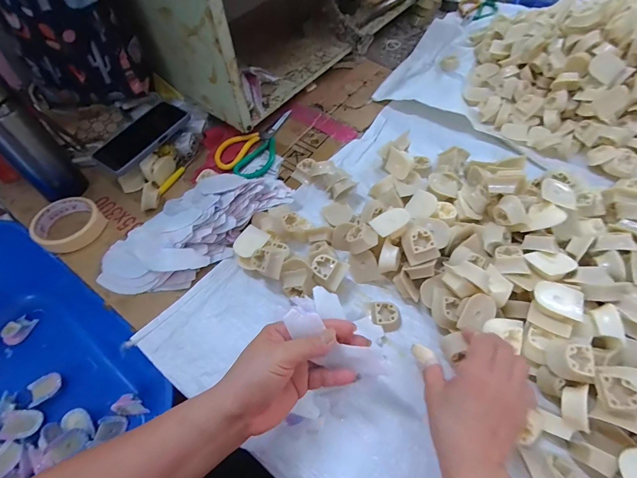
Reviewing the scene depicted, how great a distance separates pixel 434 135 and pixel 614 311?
421 mm

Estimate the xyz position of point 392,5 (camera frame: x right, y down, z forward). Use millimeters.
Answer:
(179, -559, 736)

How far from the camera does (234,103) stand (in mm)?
514

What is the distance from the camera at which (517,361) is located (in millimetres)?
308

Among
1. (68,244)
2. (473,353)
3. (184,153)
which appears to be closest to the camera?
(473,353)

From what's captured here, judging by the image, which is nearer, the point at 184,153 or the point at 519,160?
the point at 519,160

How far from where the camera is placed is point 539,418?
1.070ft

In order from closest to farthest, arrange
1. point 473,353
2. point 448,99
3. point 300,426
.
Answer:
point 473,353 < point 300,426 < point 448,99

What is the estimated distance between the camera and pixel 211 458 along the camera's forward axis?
25.6cm

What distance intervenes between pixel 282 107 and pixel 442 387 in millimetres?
567

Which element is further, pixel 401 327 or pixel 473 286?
pixel 401 327

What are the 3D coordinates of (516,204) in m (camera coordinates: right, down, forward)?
(0.261, -0.045, 0.404)

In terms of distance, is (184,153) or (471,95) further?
(471,95)

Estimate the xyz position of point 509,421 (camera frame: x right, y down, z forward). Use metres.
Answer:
(0.176, 0.168, 0.283)

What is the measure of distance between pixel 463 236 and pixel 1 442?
81.5 centimetres

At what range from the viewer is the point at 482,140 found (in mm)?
586

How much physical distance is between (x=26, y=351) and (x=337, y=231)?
27.27 inches

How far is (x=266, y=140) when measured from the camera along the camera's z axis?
59.1 cm

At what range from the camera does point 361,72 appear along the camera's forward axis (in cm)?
69.8

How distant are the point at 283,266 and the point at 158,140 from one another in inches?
12.61

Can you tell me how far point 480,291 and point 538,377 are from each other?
114 millimetres

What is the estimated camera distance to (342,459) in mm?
335

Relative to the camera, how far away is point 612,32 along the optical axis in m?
0.525
